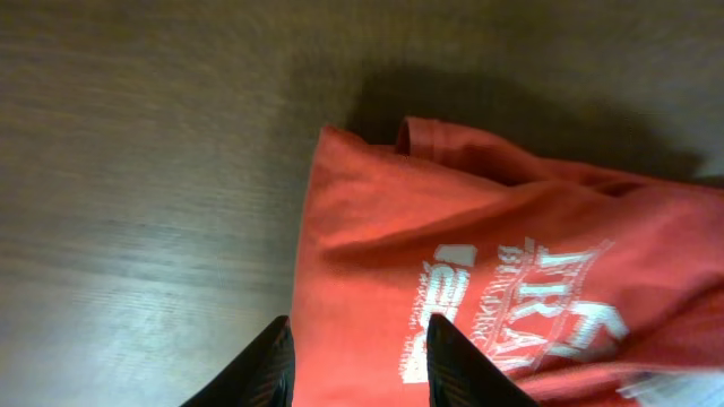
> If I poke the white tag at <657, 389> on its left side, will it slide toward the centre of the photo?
No.
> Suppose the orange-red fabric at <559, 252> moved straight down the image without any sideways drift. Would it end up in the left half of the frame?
No.
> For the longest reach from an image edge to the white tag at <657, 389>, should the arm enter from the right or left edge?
Left.
